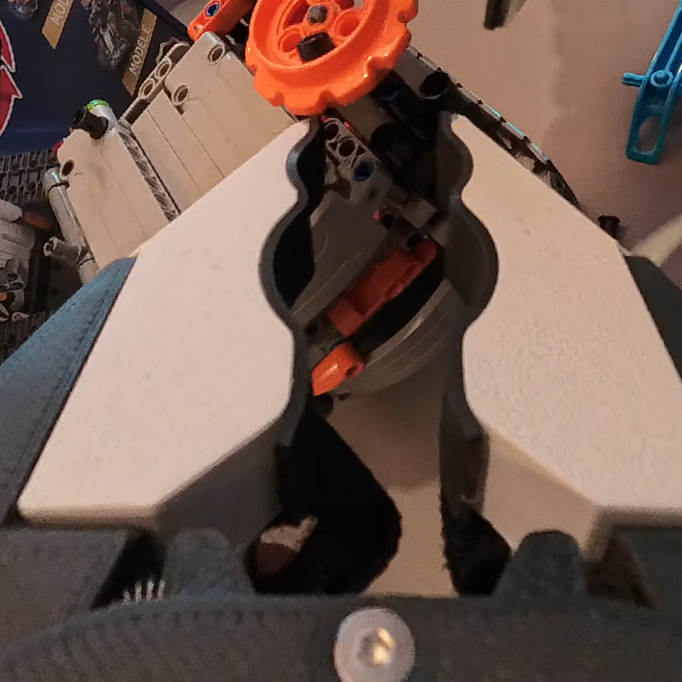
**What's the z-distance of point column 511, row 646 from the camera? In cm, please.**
5.5 centimeters

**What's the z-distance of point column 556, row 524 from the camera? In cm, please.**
6.9 centimeters

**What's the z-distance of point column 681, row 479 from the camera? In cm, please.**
6.8 centimeters

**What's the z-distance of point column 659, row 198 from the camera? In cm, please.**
21.7 centimeters

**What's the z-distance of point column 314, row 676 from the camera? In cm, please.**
5.5 centimeters

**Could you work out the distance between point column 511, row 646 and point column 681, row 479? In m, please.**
0.026 meters

